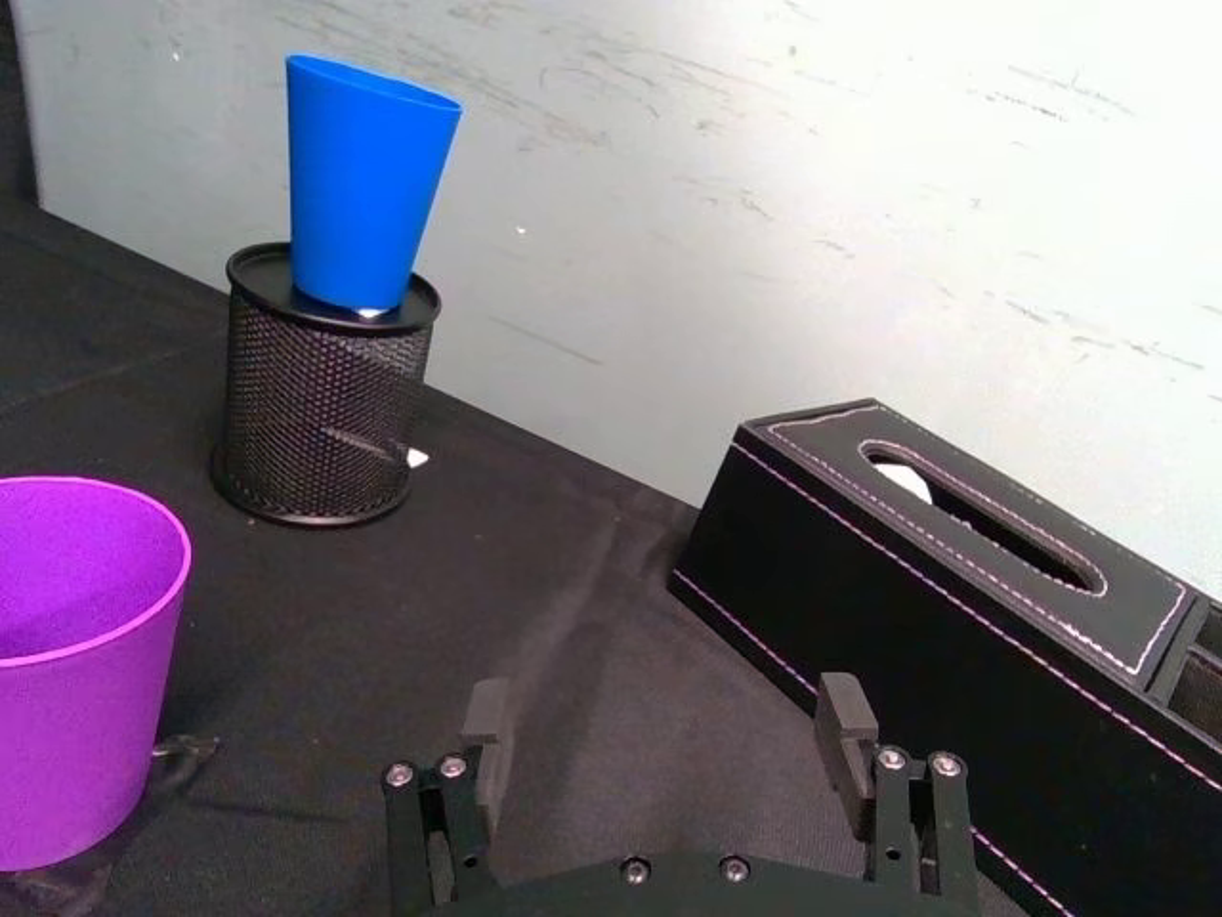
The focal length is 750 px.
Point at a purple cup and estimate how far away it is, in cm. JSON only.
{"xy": [96, 558], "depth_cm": 19.7}
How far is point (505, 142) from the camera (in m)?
0.676
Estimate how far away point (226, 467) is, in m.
0.327
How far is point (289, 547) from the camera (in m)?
0.311
